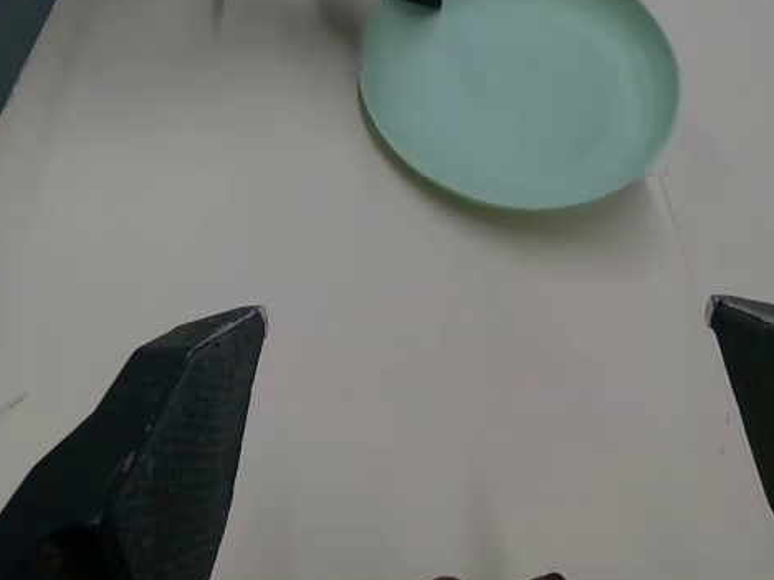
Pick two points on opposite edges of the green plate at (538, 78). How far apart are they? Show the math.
Actual span ≈ 19.6 cm
Edges: (361, 78), (677, 78)
Span in pixels = 677 − 361 = 316 px
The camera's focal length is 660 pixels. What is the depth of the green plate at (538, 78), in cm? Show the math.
Distance from the camera = focal length × actual span ÷ span in pixels = 660 × 19.6 ÷ 316 = 40.9 cm
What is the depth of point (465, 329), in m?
0.326
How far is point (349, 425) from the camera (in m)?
0.279
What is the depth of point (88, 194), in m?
0.296
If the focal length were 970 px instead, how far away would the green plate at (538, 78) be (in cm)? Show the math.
Distance from the camera = focal length × actual span ÷ span in pixels = 970 × 19.6 ÷ 316 = 60.2 cm
